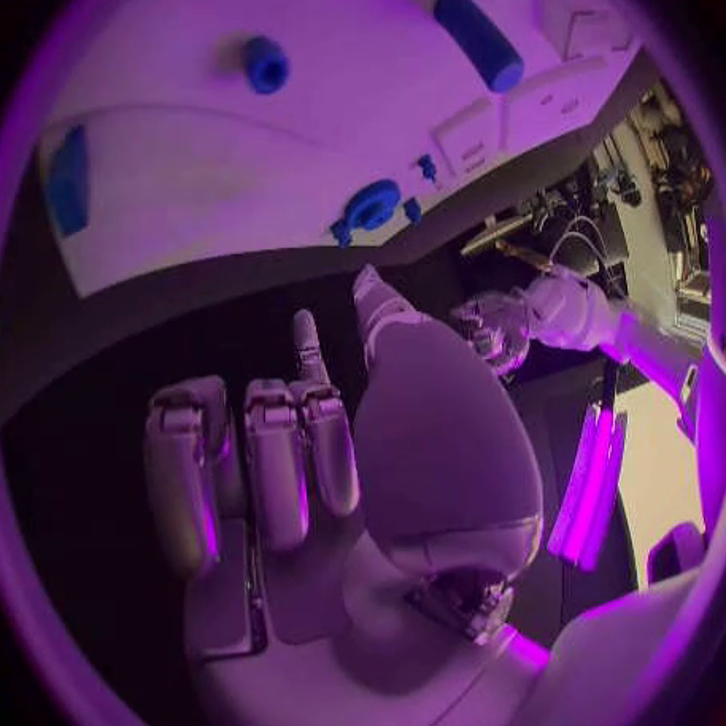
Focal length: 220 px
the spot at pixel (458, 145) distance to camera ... 0.146 m
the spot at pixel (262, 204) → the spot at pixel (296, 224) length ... 0.054 m
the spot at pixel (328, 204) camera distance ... 0.173 m
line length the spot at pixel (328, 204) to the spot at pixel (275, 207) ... 0.052 m
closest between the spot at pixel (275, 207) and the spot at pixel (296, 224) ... the spot at pixel (275, 207)
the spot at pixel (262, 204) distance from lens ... 0.129 m
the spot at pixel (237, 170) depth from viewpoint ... 0.088 m
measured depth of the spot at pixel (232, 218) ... 0.124 m
